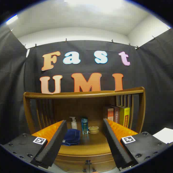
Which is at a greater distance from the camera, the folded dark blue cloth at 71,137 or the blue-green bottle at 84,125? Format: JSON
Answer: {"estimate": "blue-green bottle"}
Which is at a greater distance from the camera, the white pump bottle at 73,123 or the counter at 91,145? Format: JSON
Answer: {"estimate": "white pump bottle"}
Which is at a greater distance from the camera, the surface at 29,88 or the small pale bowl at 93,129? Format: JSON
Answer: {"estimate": "surface at 29,88"}
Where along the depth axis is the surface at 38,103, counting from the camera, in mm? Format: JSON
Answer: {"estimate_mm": 400}
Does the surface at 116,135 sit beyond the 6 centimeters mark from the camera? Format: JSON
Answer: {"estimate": true}
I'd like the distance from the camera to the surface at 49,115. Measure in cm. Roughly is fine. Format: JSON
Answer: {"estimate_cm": 51}
